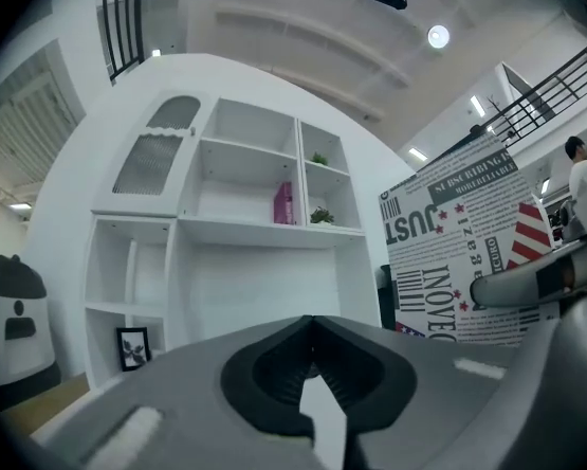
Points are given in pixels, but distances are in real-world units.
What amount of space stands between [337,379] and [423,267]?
0.15 metres

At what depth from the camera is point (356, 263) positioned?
684 mm

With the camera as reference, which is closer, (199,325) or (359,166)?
(199,325)

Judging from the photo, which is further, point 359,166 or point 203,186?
point 359,166

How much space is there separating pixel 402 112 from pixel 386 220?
5.63 metres

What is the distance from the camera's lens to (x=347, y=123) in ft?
4.65

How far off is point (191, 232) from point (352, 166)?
1.15 metres

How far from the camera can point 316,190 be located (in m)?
0.86

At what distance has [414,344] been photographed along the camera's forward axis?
5.4cm

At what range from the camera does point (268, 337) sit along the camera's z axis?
0.08 metres

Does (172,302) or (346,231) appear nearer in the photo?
(172,302)

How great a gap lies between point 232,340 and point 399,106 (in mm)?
5699

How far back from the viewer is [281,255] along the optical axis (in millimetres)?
746

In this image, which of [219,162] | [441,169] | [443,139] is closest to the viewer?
[441,169]

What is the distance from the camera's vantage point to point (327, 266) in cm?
81.5

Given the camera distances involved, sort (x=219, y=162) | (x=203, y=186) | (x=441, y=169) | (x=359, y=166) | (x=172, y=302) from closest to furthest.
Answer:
(x=441, y=169) → (x=172, y=302) → (x=219, y=162) → (x=203, y=186) → (x=359, y=166)

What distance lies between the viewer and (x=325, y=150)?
0.94m

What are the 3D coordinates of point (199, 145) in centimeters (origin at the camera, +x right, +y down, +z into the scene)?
(-34.5, -32.3, 50.2)

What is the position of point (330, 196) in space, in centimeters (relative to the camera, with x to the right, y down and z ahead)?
(21.1, -22.4, 89.0)

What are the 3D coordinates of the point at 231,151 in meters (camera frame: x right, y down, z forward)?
(-0.249, -0.326, 0.578)

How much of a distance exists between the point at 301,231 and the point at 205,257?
41.4 centimetres

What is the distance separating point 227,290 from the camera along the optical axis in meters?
0.61

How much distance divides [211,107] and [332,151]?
27.25 inches
